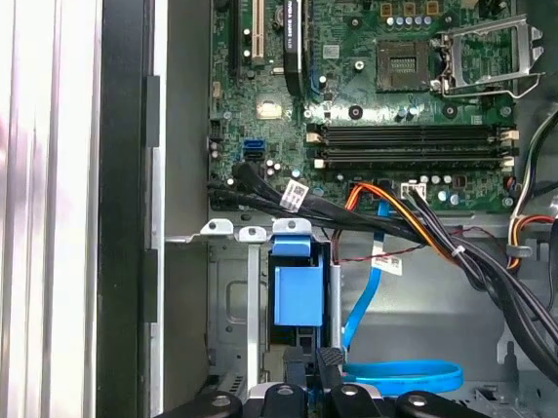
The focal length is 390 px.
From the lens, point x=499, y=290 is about 22.8 centimeters away.
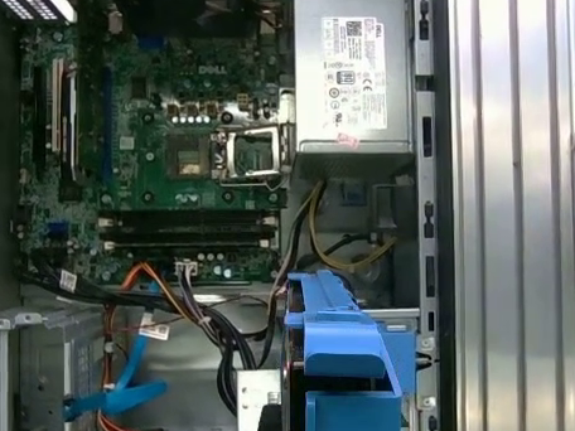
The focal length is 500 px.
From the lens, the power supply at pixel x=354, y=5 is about 34.6 centimeters away.
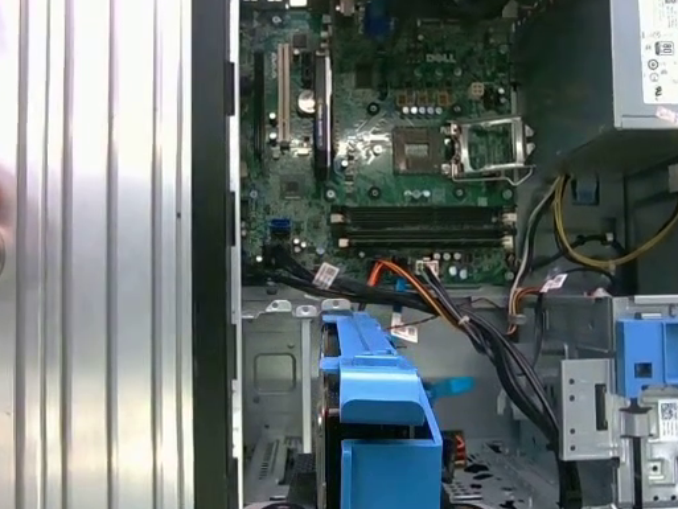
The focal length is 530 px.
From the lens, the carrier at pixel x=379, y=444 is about 10.4 centimeters away.
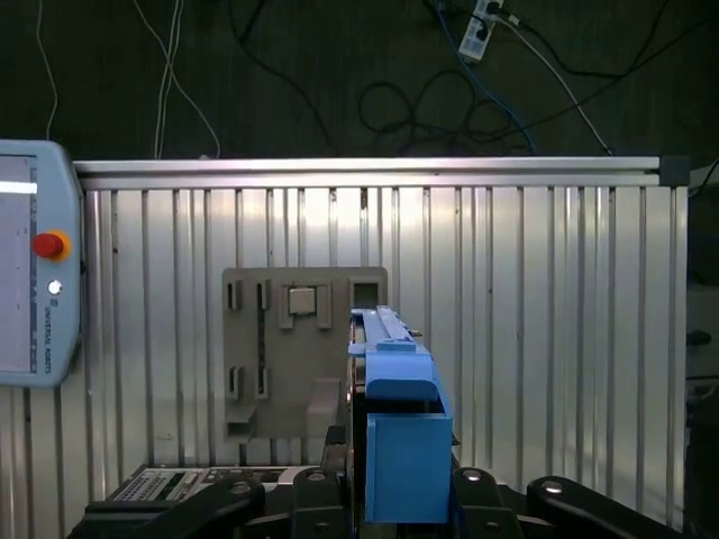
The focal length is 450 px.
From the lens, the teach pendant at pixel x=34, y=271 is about 53.1 centimeters away.
